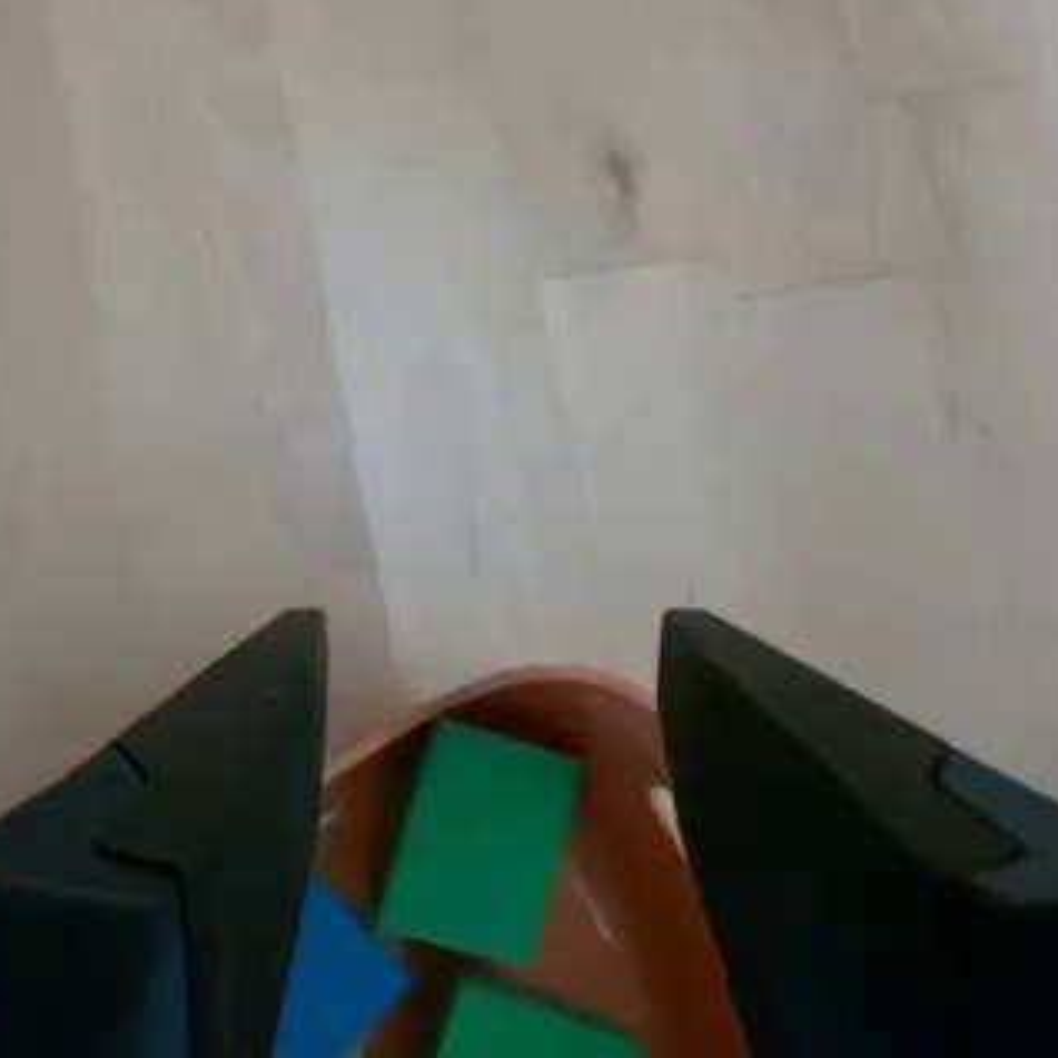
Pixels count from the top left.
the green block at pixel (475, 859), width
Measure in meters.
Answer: 0.029 meters.
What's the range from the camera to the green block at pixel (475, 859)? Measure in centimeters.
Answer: 19.9 centimeters.
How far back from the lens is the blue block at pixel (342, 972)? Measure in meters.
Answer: 0.187 meters.
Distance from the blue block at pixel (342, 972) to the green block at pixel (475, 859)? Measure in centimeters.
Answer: 3.1 centimeters.
